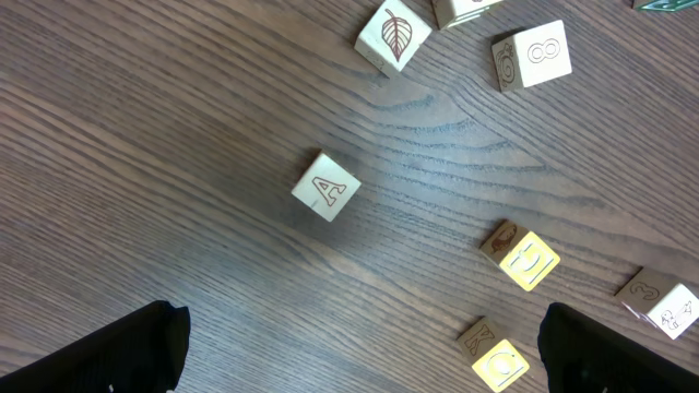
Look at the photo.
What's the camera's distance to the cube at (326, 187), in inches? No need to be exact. I'd say 8 inches.
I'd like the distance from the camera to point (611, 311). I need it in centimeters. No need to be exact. 27 centimeters, roughly.
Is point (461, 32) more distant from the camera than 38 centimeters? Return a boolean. false
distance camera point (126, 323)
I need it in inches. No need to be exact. Roughly 3 inches from the viewpoint.
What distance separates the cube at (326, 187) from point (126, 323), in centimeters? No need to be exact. Looks like 14 centimeters.
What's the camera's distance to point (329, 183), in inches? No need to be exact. 8 inches from the camera.
